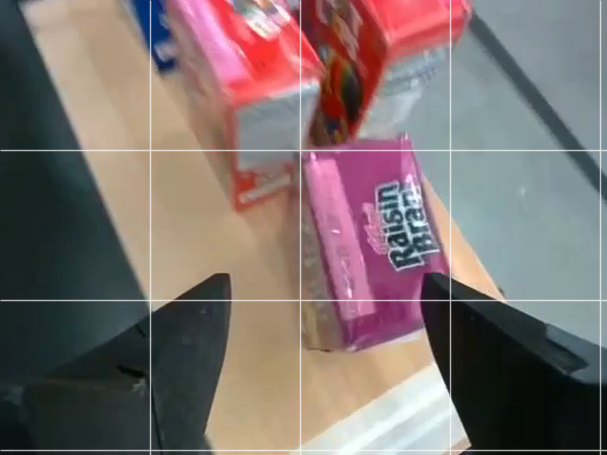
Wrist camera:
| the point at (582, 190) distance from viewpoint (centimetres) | 127.5 |
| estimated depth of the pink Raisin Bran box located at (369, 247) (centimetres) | 14.0 |
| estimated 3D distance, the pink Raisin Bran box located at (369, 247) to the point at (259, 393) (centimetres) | 14.0 |
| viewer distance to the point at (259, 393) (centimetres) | 23.8 |
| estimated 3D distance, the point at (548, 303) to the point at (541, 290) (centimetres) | 4.1 |
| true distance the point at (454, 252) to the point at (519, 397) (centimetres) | 21.4 |
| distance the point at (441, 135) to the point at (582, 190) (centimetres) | 45.8 |
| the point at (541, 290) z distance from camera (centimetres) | 116.7 |
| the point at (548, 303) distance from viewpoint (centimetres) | 115.6 |
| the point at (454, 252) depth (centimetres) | 27.3 |
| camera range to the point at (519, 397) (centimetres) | 6.9 |
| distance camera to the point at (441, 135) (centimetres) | 131.1 |
